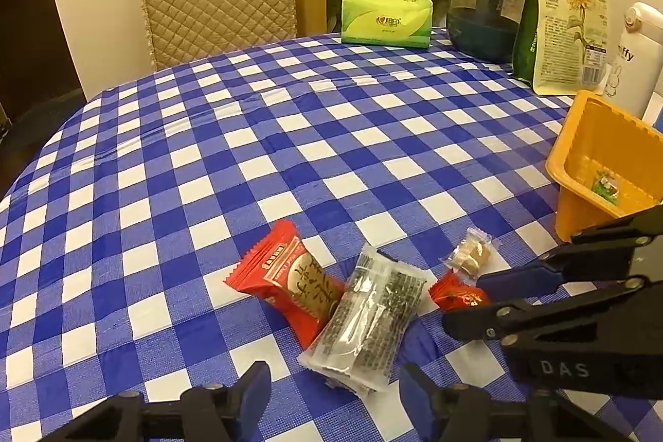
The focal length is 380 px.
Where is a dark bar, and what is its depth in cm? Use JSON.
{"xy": [368, 324], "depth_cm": 20.1}
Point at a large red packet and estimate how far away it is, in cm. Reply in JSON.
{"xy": [288, 283], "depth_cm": 19.6}
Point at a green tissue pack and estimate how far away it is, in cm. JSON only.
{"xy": [386, 15], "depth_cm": 46.0}
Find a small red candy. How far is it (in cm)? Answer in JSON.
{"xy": [458, 294], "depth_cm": 20.9}
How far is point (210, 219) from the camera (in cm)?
27.8
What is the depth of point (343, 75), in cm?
42.5
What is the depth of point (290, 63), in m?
0.46
